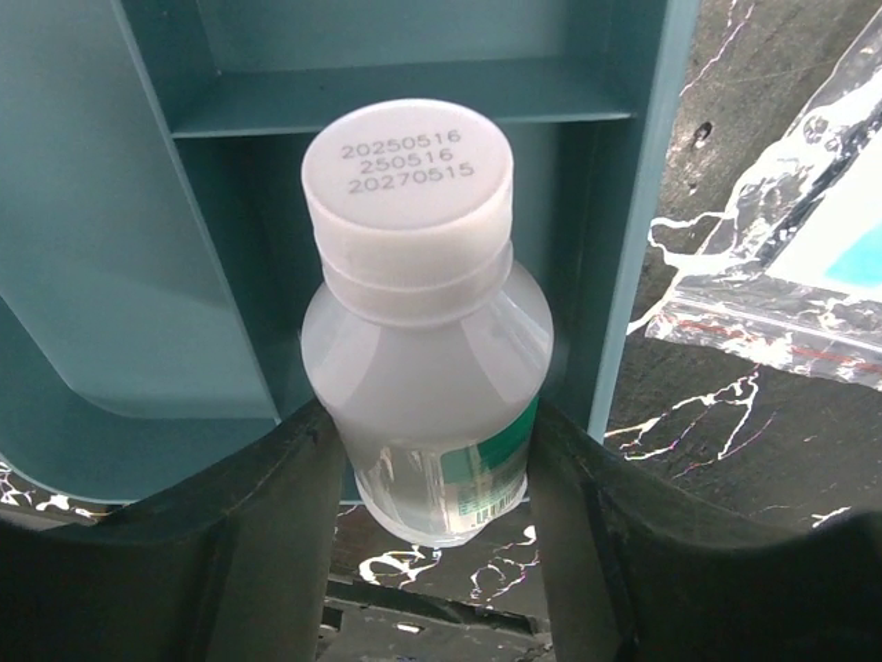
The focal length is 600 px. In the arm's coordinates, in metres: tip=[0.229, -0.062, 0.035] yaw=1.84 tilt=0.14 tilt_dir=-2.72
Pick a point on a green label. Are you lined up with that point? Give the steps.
Green label: at (467, 462)
Going straight down, the gripper lands at: (433, 407)
Offset right in the image ≈ 0.008 m
Offset up in the image ≈ 0.018 m, after correcting for the viewing angle (in raw pixels, the point is below the landing spot)
Image right, in the arm's axes = (cos(yaw), sin(yaw)) = (cos(1.84), sin(1.84)) = (-0.266, 0.964)
Image up, in the arm's axes = (-sin(yaw), cos(yaw)) = (-0.964, -0.266)
Move = offset right * image right + offset up * image up = 0.008 * (-0.266, 0.964) + 0.018 * (-0.964, -0.266) = (-0.019, 0.003) m
New position = tip + move = (0.229, -0.062) + (-0.019, 0.003) = (0.210, -0.059) m
Length of the move = sqrt((-0.019)^2 + 0.003^2) = 0.019 m
Lined up (within 0.02 m)? 0.019 < 0.02, so yes
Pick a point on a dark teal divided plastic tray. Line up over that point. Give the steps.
Dark teal divided plastic tray: at (94, 262)
Going straight down, the gripper lands at: (433, 407)
Offset right in the image ≈ -0.083 m
Offset up in the image ≈ 0.030 m
Image right, in the arm's axes = (cos(yaw), sin(yaw)) = (cos(1.84), sin(1.84)) = (-0.266, 0.964)
Image up, in the arm's axes = (-sin(yaw), cos(yaw)) = (-0.964, -0.266)
Move = offset right * image right + offset up * image up = -0.083 * (-0.266, 0.964) + 0.030 * (-0.964, -0.266) = (-0.007, -0.088) m
New position = tip + move = (0.229, -0.062) + (-0.007, -0.088) = (0.222, -0.150) m
Length of the move = sqrt((-0.007)^2 + (-0.088)^2) = 0.088 m
Lined up before moving (within 0.02 m)? 0.088 >= 0.02, so no
